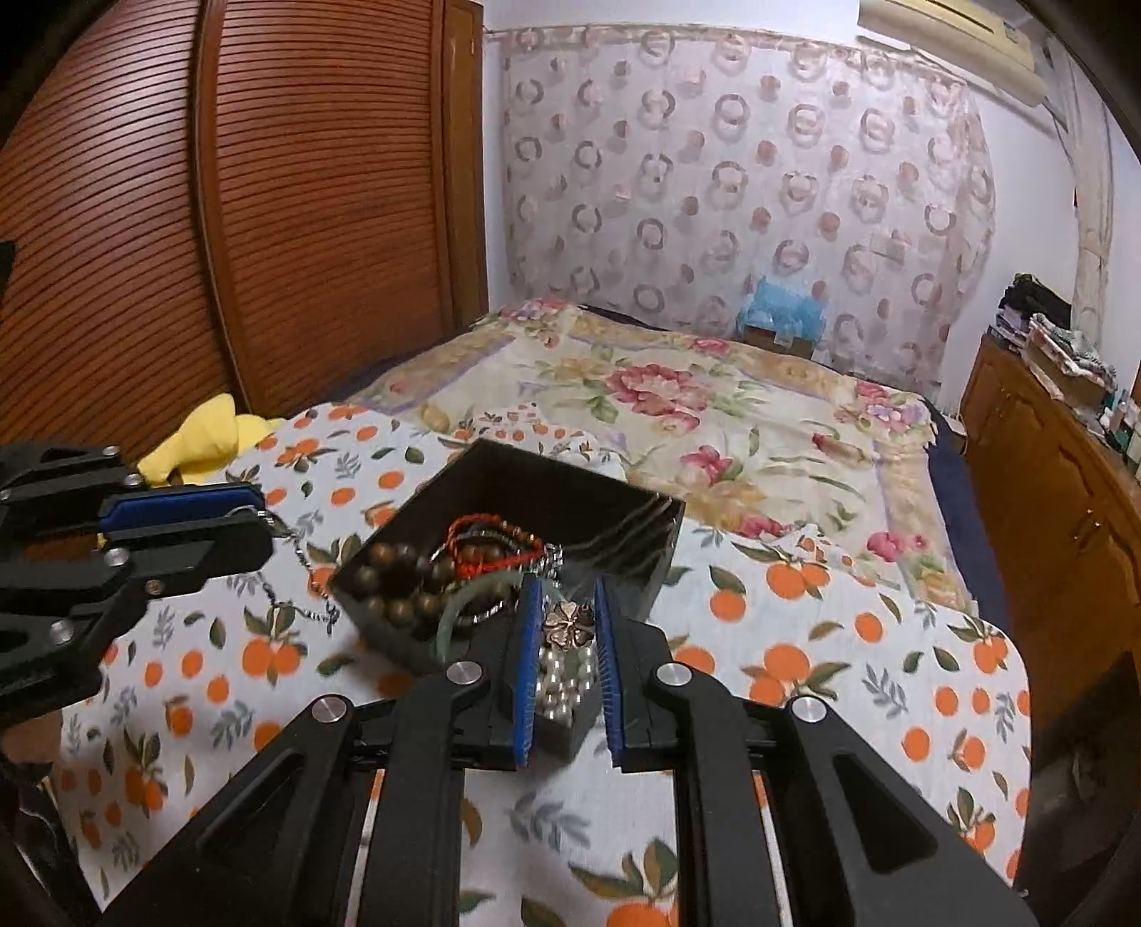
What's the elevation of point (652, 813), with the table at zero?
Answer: 0.0 inches.
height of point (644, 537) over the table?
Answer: 1.5 inches.
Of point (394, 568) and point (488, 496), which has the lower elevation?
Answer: Point (488, 496).
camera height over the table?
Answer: 8.1 inches.
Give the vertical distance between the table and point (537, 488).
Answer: 1.5 inches.
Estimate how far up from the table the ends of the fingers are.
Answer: 3.7 inches.
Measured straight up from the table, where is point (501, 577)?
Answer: 1.1 inches.
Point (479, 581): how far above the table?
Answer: 1.2 inches.
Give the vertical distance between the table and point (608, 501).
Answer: 1.8 inches.
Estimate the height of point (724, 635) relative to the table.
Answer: 0.0 inches.
